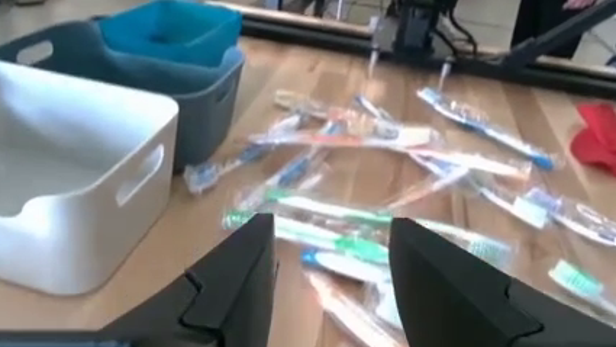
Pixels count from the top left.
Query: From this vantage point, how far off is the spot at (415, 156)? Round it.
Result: The depth is 48 cm.
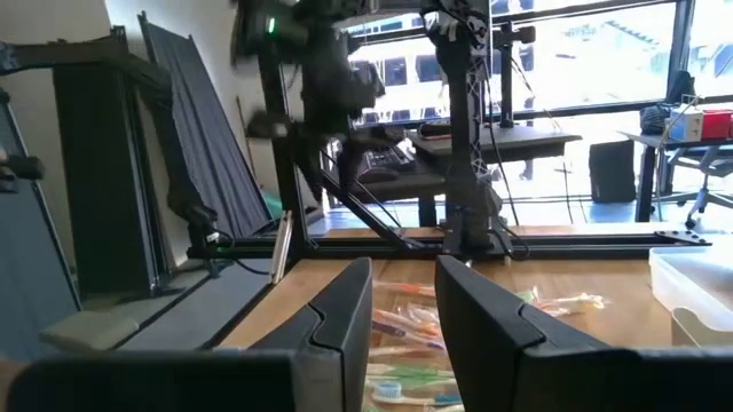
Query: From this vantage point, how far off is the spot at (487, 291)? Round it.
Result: The depth is 8 cm.
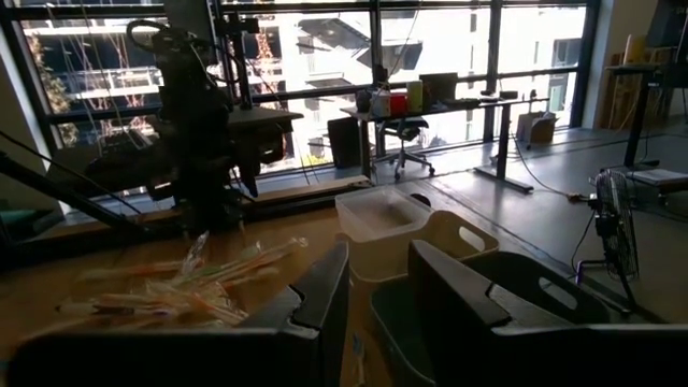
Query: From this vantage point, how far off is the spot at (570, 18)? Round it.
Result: The depth is 441 cm.
